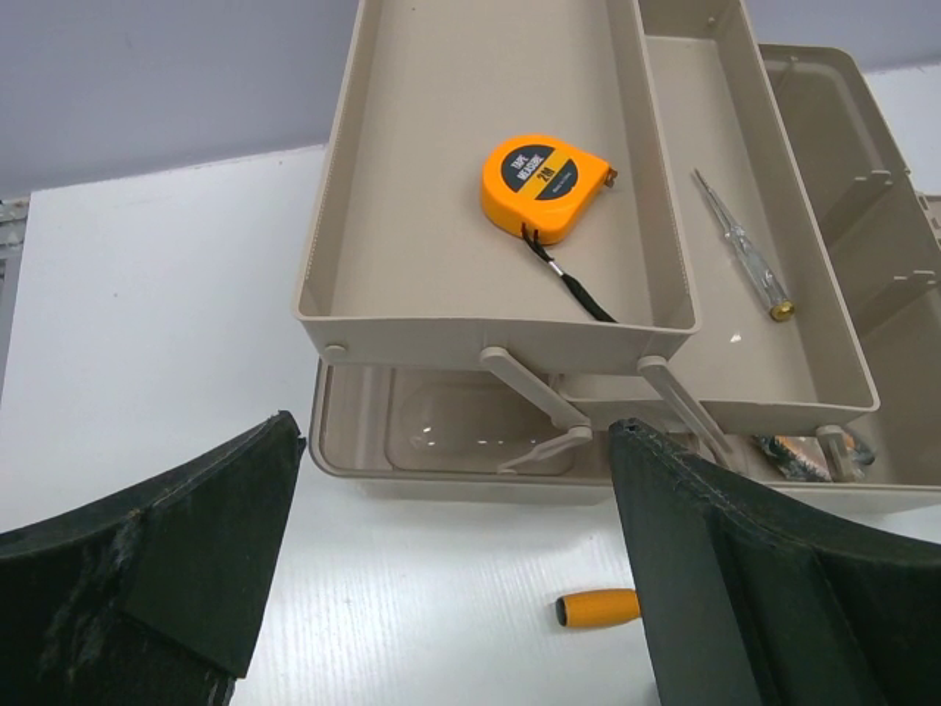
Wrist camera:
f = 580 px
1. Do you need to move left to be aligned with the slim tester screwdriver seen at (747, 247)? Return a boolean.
false
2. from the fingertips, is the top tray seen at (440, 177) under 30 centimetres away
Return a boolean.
true
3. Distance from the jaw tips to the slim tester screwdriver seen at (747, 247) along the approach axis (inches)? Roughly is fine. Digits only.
9
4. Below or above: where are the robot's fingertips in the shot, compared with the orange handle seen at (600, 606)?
above
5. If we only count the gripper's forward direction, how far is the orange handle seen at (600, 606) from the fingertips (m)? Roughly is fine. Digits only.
0.04
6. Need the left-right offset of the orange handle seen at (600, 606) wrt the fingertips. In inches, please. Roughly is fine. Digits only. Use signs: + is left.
-4
